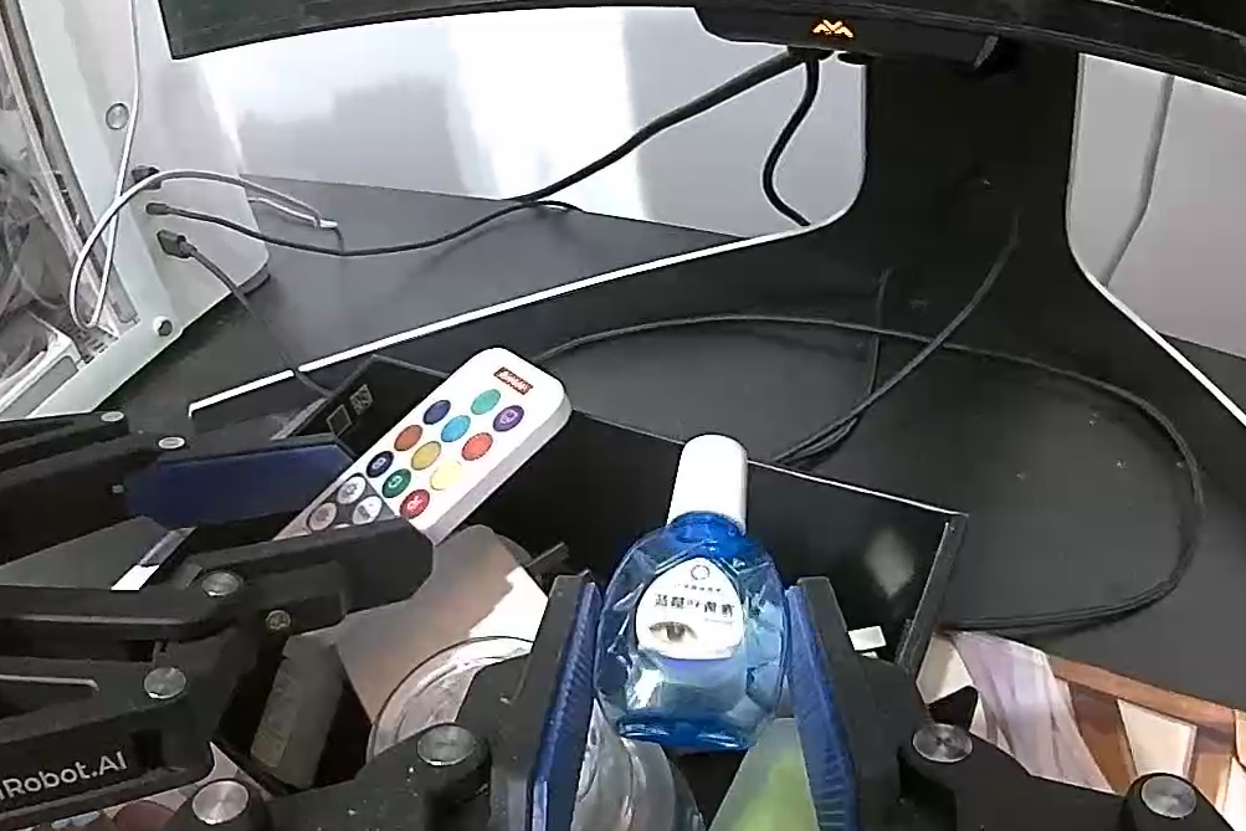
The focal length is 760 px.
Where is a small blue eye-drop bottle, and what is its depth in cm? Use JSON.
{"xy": [693, 610], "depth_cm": 11.2}
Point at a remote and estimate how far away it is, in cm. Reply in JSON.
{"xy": [472, 431], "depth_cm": 17.5}
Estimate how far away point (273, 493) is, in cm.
16.9
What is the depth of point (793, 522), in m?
0.175
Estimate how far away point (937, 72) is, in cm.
26.2
